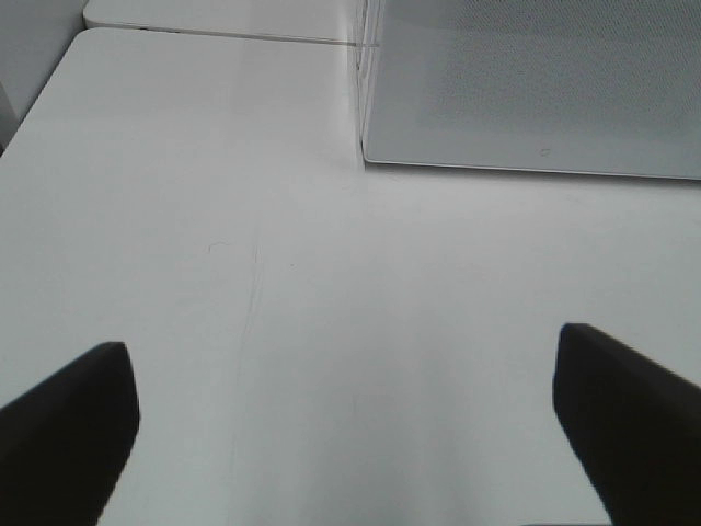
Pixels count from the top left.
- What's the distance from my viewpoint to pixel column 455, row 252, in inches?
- It's roughly 18.7 inches from the lens.
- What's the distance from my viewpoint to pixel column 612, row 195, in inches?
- It's roughly 21.1 inches from the lens.
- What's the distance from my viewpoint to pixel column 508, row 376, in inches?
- It's roughly 15.7 inches from the lens.
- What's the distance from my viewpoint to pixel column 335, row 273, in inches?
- It's roughly 17.8 inches from the lens.
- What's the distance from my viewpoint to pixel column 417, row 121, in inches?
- It's roughly 19.1 inches from the lens.
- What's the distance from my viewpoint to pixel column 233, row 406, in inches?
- It's roughly 14.5 inches from the lens.
